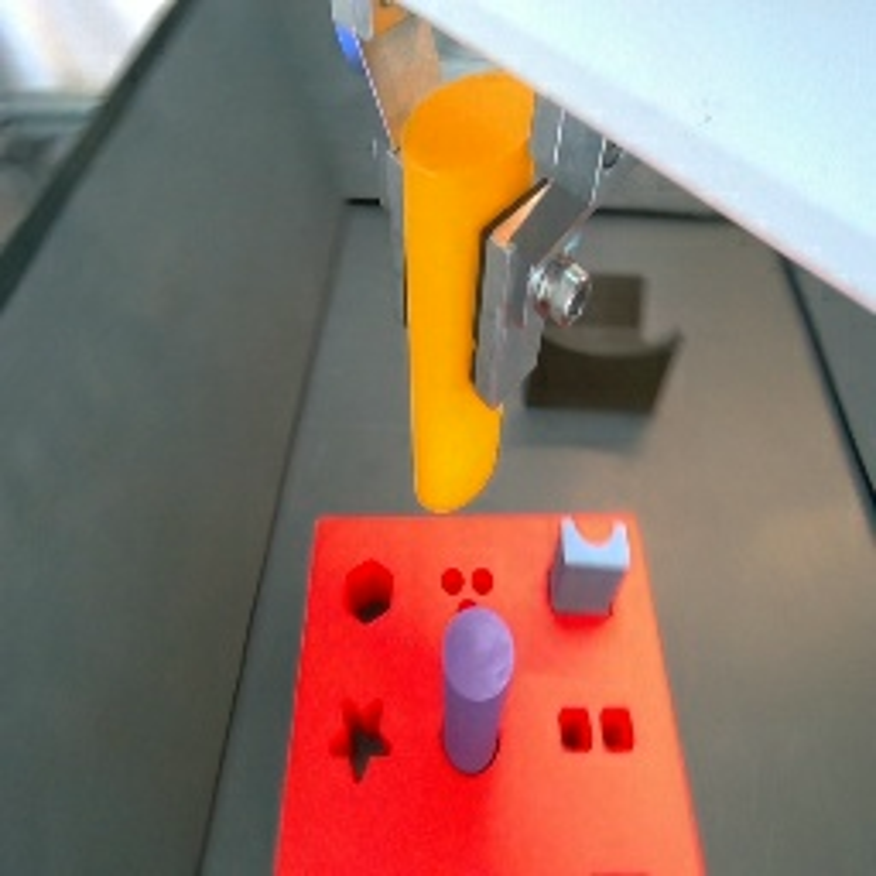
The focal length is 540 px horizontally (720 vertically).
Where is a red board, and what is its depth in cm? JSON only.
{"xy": [586, 778], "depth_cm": 30.7}
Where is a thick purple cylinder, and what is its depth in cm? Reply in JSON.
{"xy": [480, 645], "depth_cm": 24.1}
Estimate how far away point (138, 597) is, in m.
0.345
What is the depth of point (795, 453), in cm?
46.7
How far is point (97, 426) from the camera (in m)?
0.354
